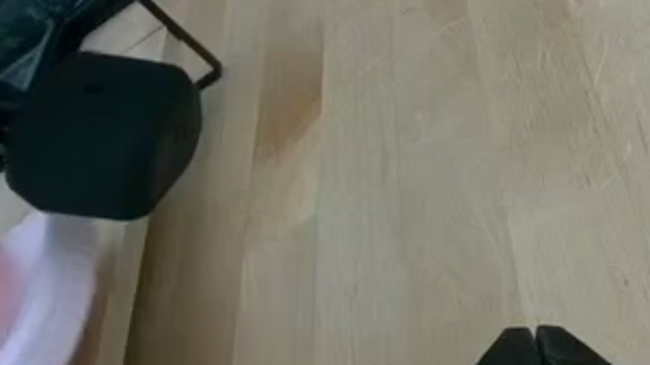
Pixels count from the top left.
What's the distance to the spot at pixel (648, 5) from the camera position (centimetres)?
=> 27.6cm, roughly.
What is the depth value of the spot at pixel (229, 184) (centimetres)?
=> About 40.9cm from the camera.
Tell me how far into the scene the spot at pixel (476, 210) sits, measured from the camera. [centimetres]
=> Looks like 27.5cm.
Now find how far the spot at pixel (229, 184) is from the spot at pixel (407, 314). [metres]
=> My estimate is 0.170m.
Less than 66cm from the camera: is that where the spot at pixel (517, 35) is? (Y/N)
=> Y
